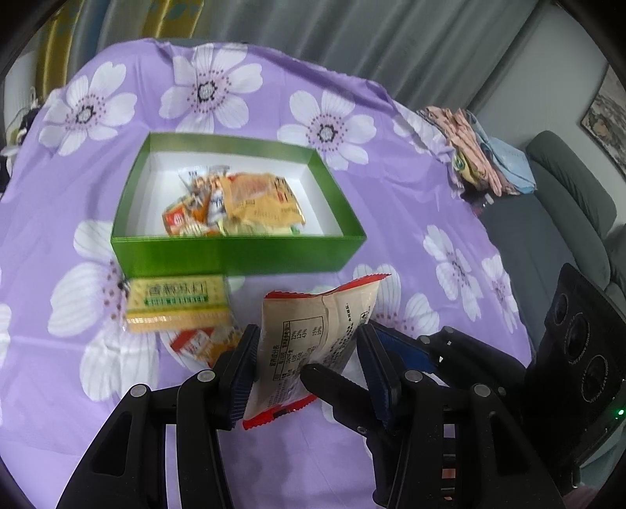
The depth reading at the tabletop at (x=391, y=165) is 0.564m.
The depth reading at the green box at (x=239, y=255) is 0.227m.
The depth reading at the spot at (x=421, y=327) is 0.324m.
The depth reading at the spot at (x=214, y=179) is 0.268m.
